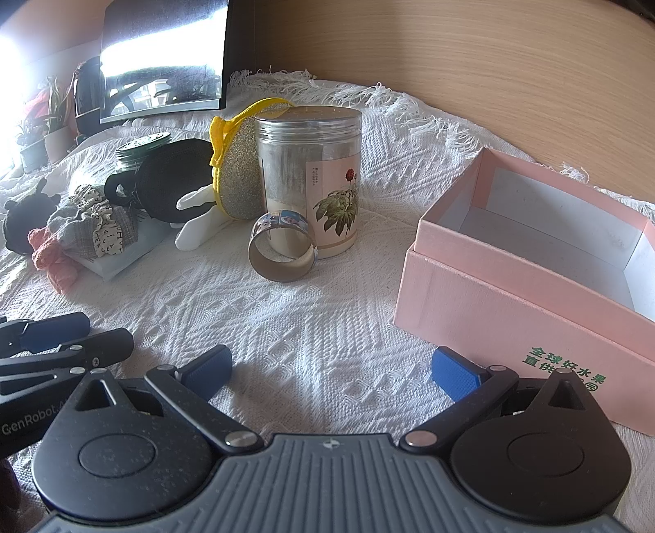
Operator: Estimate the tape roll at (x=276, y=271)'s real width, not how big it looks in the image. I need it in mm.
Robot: roughly 43 millimeters
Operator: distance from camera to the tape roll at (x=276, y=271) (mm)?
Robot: roughly 196 millimeters
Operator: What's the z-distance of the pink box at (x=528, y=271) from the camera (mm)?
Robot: roughly 106 millimeters
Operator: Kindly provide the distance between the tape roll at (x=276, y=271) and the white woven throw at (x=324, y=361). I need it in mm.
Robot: roughly 72 millimeters
